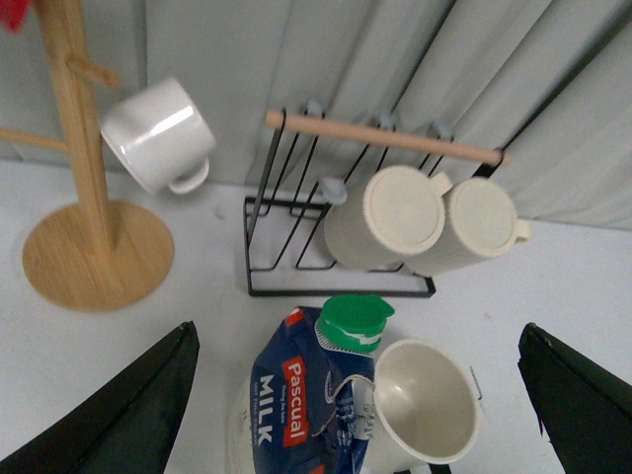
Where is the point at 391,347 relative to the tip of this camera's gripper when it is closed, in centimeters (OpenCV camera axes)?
(5.2, 6.3, 21.8)

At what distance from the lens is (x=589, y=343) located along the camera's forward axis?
528mm

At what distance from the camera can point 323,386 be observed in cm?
19.0

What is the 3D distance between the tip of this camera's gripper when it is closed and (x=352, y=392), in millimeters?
73

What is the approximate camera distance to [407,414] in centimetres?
37.6

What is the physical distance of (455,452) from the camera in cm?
28.2

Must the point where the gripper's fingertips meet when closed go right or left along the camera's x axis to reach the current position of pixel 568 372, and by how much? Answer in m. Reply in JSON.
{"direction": "right", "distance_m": 0.043}

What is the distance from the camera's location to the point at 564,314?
1.789 feet

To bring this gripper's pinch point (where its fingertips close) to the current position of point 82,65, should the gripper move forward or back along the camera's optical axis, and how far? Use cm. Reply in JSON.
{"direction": "forward", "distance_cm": 10.5}

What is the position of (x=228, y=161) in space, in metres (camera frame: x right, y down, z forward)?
(-0.098, -0.092, 0.442)

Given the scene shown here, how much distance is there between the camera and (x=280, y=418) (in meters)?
0.218

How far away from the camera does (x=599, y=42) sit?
353 mm

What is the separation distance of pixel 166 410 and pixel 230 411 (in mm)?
280

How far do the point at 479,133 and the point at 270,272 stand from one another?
276mm

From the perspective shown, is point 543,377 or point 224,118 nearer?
point 543,377

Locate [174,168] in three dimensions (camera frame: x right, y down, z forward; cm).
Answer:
(-11.2, -5.9, 31.0)

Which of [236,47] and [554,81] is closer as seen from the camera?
[236,47]

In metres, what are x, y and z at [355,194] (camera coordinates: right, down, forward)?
(0.032, -0.041, 0.327)

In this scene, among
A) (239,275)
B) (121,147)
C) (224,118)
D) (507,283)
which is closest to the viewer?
(121,147)

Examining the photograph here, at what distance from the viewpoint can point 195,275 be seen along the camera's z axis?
40.4 centimetres

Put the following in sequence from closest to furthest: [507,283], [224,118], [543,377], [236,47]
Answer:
[543,377] < [236,47] < [224,118] < [507,283]

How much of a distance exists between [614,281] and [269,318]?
573mm

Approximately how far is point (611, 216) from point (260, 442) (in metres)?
0.675

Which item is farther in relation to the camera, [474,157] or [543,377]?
[474,157]

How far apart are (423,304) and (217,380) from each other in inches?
10.11

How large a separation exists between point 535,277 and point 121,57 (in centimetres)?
57.8

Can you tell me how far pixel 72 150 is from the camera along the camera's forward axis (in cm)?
27.0
